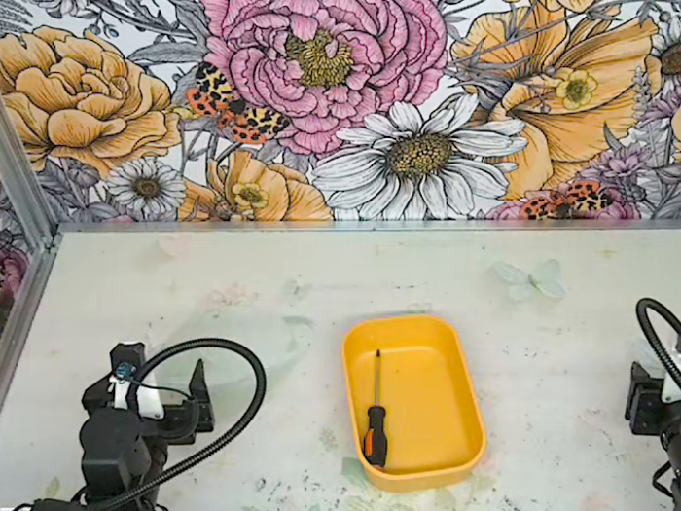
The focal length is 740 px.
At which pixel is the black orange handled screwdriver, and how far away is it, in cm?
(376, 451), 94.5 cm
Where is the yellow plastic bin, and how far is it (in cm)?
(417, 369), 105.6 cm
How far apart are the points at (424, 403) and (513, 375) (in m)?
0.148
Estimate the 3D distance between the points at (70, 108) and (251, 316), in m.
0.410
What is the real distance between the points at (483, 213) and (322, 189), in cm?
28.1
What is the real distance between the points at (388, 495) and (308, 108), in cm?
56.9
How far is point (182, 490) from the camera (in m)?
0.937
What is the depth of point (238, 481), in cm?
95.2
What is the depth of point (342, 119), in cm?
112.0
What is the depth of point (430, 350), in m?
1.073
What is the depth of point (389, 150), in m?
1.161
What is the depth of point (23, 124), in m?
1.120
